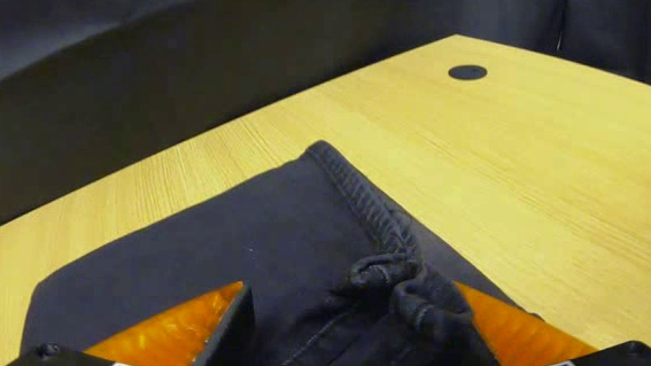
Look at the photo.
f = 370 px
how far past point 539,308 is point 374,141, depth-wise
Use a full sentence.
In this image, point 374,141 is behind point 539,308 by roughly 18.3 cm.
What distance is there between point 424,194 and point 440,15? Use a full sentence.
Going straight from point 424,194 to point 440,15 covers 40.0 cm.
Now determine: point 440,15 or point 424,194, which is farther from the camera? Use a full sentence.
Given point 440,15 and point 424,194, the farther one from the lens is point 440,15.
Give the 3D distance separating point 591,46 and point 145,312. Use a full sentence.
Measured point to point, point 591,46 and point 145,312 are 92.5 cm apart.
